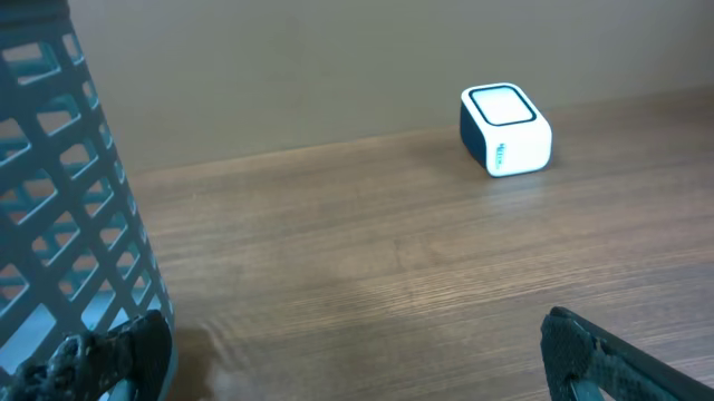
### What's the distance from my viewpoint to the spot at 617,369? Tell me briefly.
The spot at 617,369 sits 2.7 inches from the camera.

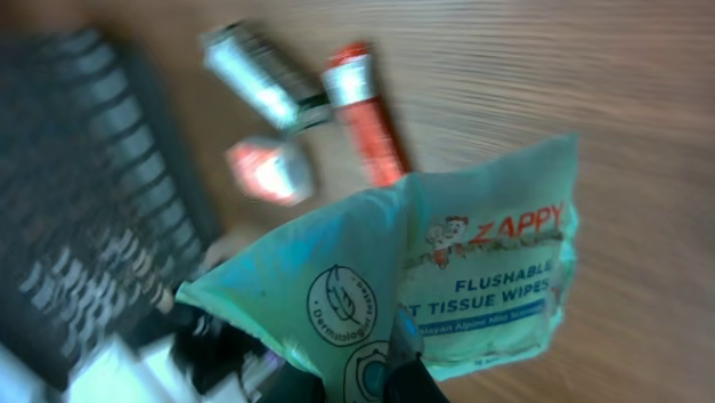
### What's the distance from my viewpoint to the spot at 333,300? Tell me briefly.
The spot at 333,300 sits 3.1 inches from the camera.

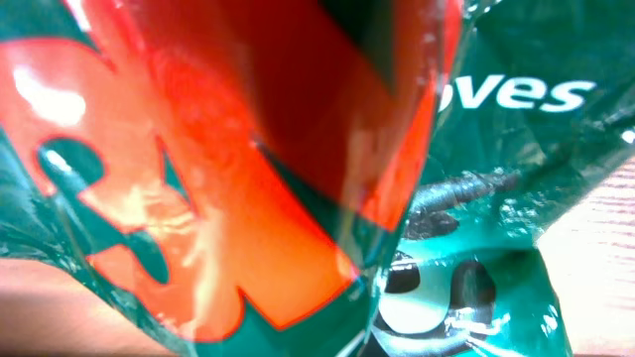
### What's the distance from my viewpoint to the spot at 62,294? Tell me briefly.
The spot at 62,294 sits 8.6 inches from the camera.

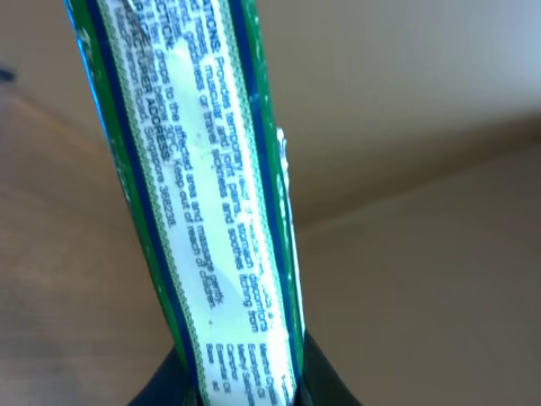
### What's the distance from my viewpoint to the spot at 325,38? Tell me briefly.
The spot at 325,38 sits 14.5 inches from the camera.

